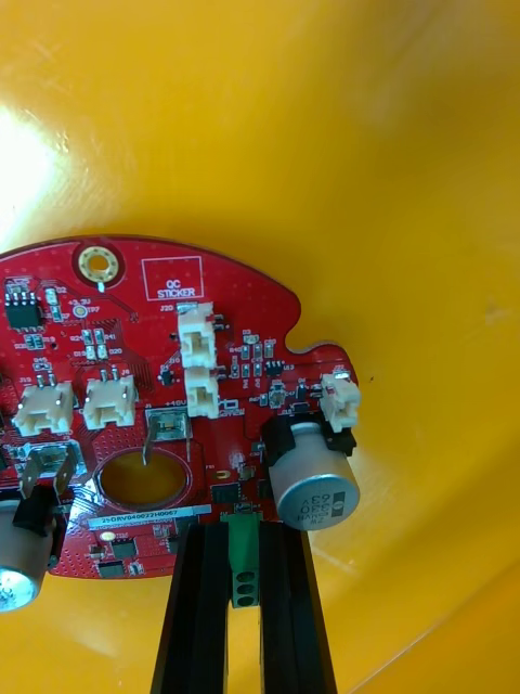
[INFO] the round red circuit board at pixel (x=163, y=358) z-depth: 3 in
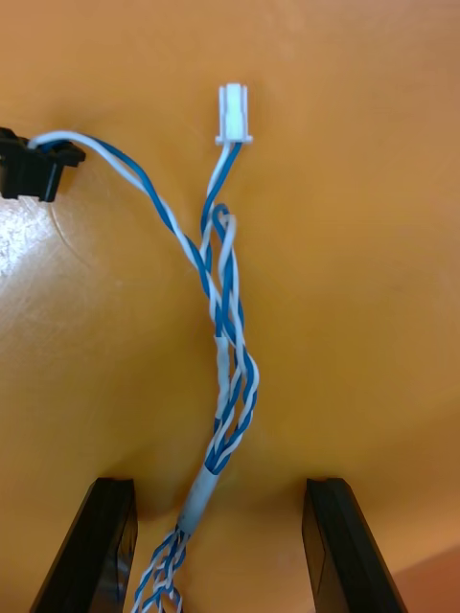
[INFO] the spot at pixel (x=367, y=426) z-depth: 4 in
